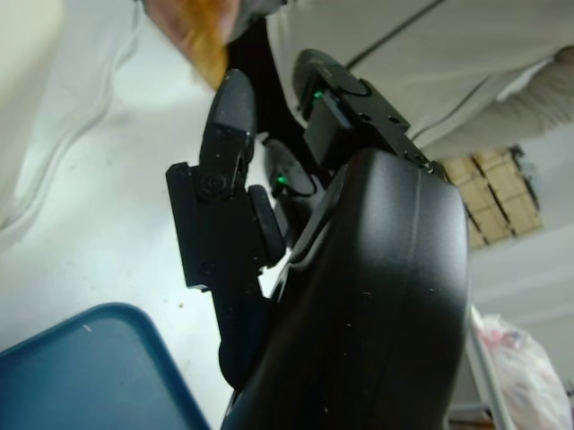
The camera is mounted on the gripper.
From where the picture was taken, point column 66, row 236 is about 21 cm away.
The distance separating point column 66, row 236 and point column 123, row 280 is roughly 6 cm.
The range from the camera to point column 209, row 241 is 8 cm.
